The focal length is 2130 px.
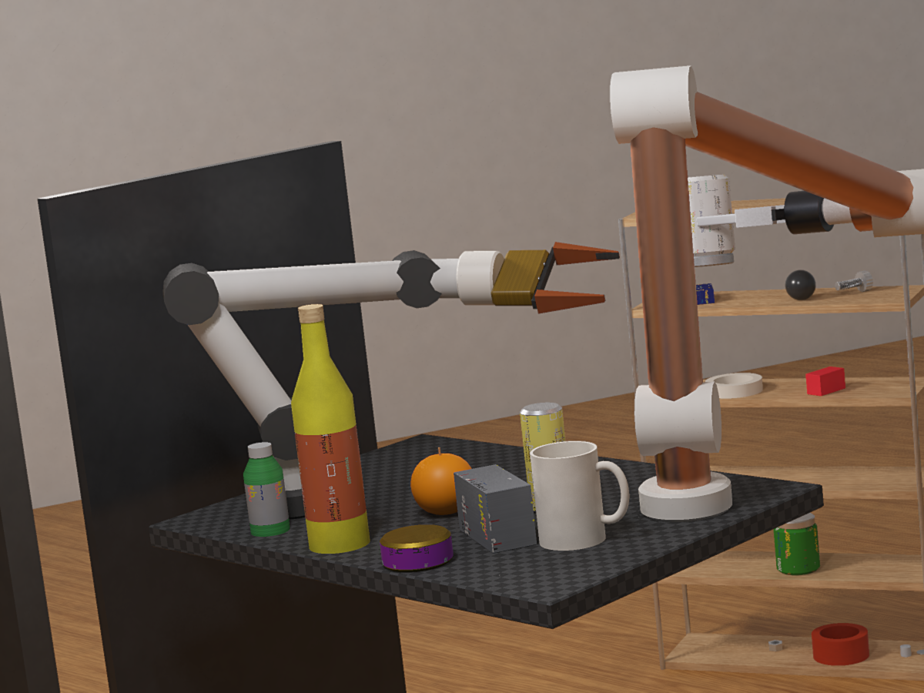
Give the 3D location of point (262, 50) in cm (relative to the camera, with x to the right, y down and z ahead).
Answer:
(-56.2, -83.6, 601.2)

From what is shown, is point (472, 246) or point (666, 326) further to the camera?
point (472, 246)

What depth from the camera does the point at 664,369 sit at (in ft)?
8.433

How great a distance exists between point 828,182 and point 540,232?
3692 millimetres

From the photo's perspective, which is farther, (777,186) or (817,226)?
(777,186)

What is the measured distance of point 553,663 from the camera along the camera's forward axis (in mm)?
4267

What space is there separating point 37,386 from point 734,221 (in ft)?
11.051

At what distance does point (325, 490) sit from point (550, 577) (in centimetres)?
32.9

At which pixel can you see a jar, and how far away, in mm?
[710,204], 2975 mm

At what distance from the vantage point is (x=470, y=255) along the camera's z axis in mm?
2876

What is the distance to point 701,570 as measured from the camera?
4137 mm

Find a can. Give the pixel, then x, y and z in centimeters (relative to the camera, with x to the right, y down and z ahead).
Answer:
(416, 548), at (-5.3, 23.6, 248.3)

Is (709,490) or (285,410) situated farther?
(285,410)

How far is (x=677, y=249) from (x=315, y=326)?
0.446m

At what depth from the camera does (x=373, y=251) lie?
621.8 cm

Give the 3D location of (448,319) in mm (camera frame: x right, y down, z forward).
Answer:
(-40, -81, 6333)

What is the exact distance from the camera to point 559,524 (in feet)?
8.229

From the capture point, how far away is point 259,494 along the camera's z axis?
8.868 feet

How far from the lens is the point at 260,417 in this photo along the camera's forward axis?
2.773m
